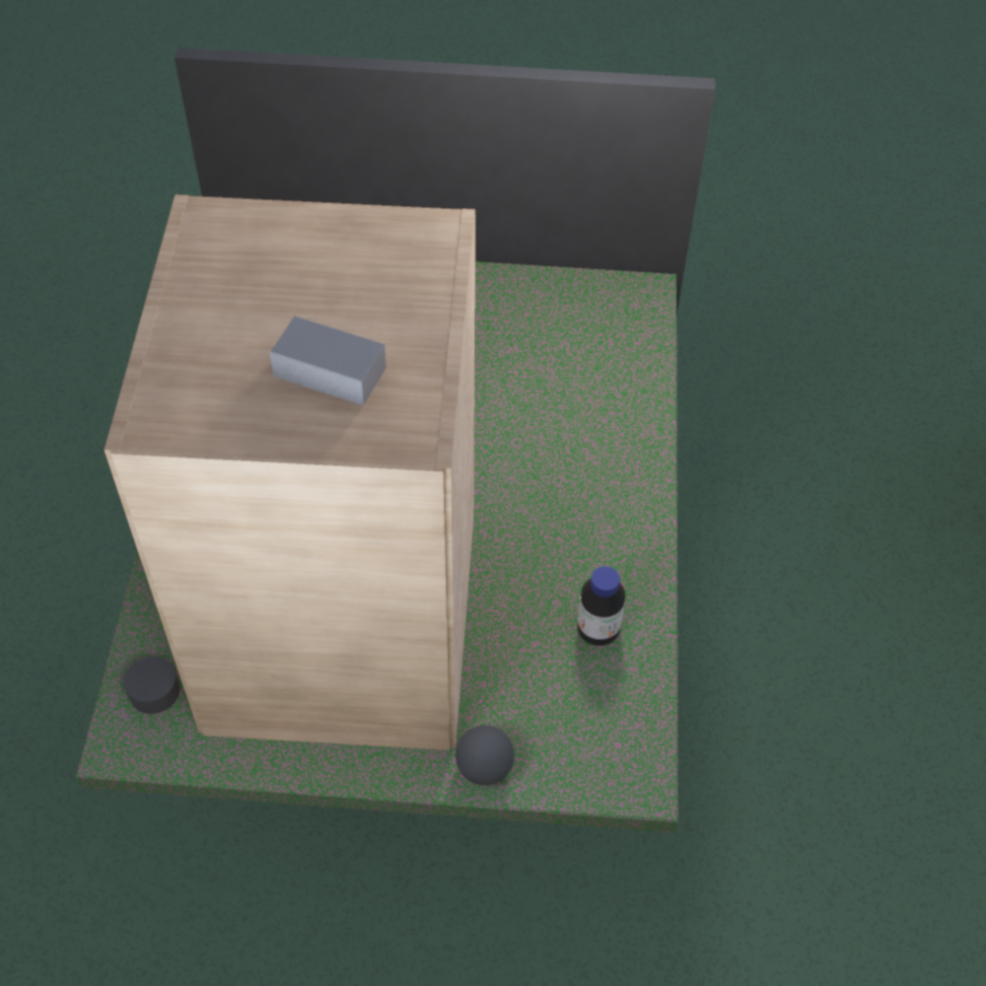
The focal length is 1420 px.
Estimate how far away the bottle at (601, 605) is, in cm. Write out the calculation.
Physical span ≈ 4.5 cm
Edge pixels: (580, 602), (622, 608)
Apparent span = √((622 - 580)² + (608 - 602)²) = 42 px
Depth = focal length · physical span / apparent span = 1420 · 4.5 / 42 = 152.1 cm
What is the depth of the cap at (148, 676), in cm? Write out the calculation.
Physical span ≈ 6.1 cm
Edge pixels: (141, 658), (162, 711)
Apparent span = √((162 - 141)² + (711 - 658)²) = 57 px
Depth = focal length · physical span / apparent span = 1420 · 6.1 / 57 = 152.0 cm
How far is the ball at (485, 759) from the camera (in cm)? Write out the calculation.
Physical span ≈ 6.0 cm
Edge pixels: (485, 725), (485, 785)
Apparent span = 785 - 725 = 60 px
Depth = focal length · physical span / apparent span = 1420 · 6.0 / 60 = 142.0 cm
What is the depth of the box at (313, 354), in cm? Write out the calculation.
Physical span ≈ 8.7 cm
Edge pixels: (276, 343), (380, 376)
Apparent span = √((380 - 276)² + (376 - 343)²) = 109 px
Depth = focal length · physical span / apparent span = 1420 · 8.7 / 109 = 113.3 cm
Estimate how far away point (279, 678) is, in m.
1.382
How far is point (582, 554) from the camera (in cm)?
163.4
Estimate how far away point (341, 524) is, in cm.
116.3
